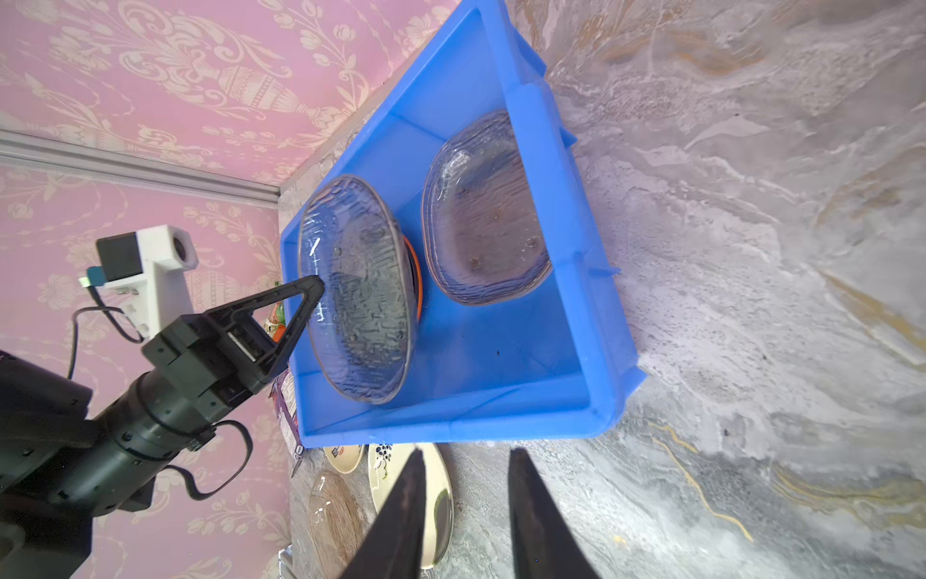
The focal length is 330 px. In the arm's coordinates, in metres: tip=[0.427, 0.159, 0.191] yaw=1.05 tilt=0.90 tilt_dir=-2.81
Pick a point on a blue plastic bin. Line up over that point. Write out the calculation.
Blue plastic bin: pixel (525, 366)
Spot straight below the gripper: (577, 407)
Offset right in the image ≈ -0.085 m
Offset up in the image ≈ -0.004 m
Image right, in the arm's axes = (cos(yaw), sin(yaw)) = (cos(1.05), sin(1.05)) = (0.498, 0.867)
Image up, in the arm's axes = (-sin(yaw), cos(yaw)) = (-0.867, 0.498)
Move = offset right × image right + offset up × image up = -0.085 × (0.498, 0.867) + (-0.004) × (-0.867, 0.498) = (-0.039, -0.076) m
New position = tip + move = (0.427, 0.159) + (-0.039, -0.076) = (0.388, 0.083) m
Length of the move = √((-0.039)² + (-0.076)²) = 0.085 m
Lined up to begin with (within 0.02 m)? 0.085 ≥ 0.02, so no
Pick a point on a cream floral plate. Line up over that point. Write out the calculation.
Cream floral plate: pixel (387, 457)
Spot straight below the gripper: (577, 407)
Offset right in the image ≈ -0.293 m
Offset up in the image ≈ -0.134 m
Image right, in the arm's axes = (cos(yaw), sin(yaw)) = (cos(1.05), sin(1.05)) = (0.498, 0.867)
Image up, in the arm's axes = (-sin(yaw), cos(yaw)) = (-0.867, 0.498)
Move = offset right × image right + offset up × image up = -0.293 × (0.498, 0.867) + (-0.134) × (-0.867, 0.498) = (-0.030, -0.321) m
New position = tip + move = (0.427, 0.159) + (-0.030, -0.321) = (0.397, -0.162) m
Length of the move = √((-0.030)² + (-0.321)²) = 0.322 m
Lined up to begin with (within 0.02 m)? 0.322 ≥ 0.02, so no
